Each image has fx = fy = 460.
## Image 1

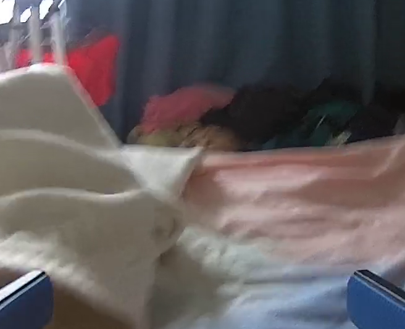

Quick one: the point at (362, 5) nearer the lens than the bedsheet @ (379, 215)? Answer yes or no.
no
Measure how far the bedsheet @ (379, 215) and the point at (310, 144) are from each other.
The bedsheet @ (379, 215) and the point at (310, 144) sit about 0.77 m from each other.
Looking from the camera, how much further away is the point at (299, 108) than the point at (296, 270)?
The additional distance from the camera to the point at (299, 108), beyond the point at (296, 270), is 0.97 m.
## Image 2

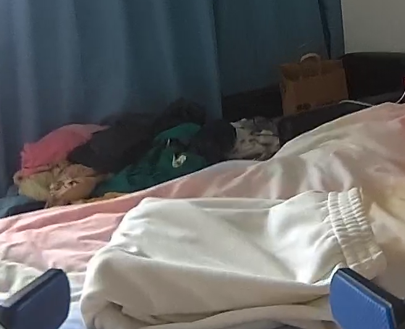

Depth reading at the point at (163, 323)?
The estimated depth of the point at (163, 323) from the camera is 0.45 m.
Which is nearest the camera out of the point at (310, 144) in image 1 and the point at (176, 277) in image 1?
Of the point at (310, 144) in image 1 and the point at (176, 277) in image 1, the shallower in depth is the point at (176, 277) in image 1.
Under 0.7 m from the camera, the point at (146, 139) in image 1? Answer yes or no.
no
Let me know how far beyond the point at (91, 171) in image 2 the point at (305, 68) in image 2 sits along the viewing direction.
The point at (305, 68) in image 2 is more remote from the camera than the point at (91, 171) in image 2 by 0.29 m.
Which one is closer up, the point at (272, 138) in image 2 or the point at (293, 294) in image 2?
Comparing how far the point at (272, 138) in image 2 and the point at (293, 294) in image 2 are from the camera, the nearer is the point at (293, 294) in image 2.
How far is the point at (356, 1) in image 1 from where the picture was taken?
Along the camera's viewing axis, the point at (356, 1) in image 1 is 1.59 m out.
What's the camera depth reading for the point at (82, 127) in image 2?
The point at (82, 127) in image 2 sits 1.76 m from the camera.
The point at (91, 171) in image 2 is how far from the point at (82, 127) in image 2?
In the real scene, the point at (82, 127) in image 2 and the point at (91, 171) in image 2 are separated by 0.34 m, point to point.
